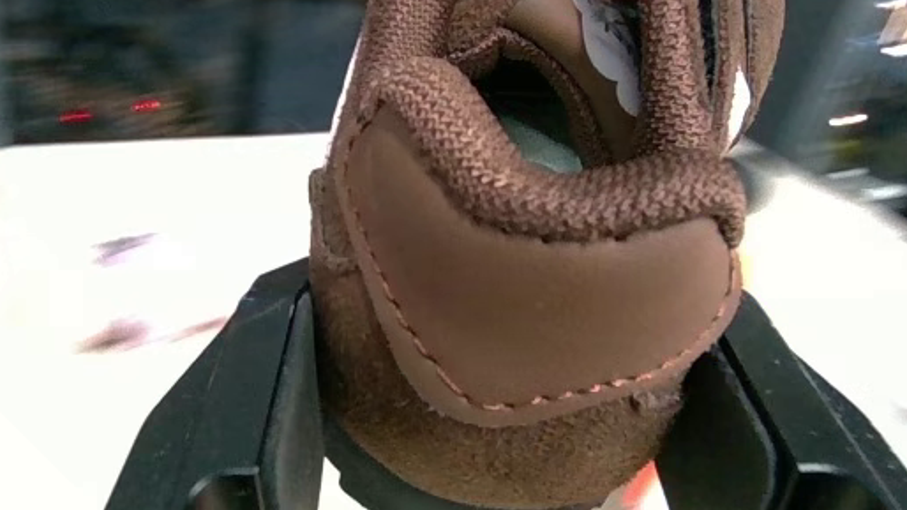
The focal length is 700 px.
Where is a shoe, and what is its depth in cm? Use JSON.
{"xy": [530, 205], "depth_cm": 6.1}
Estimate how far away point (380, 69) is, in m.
0.072
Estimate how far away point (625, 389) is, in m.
0.069
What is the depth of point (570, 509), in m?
0.086
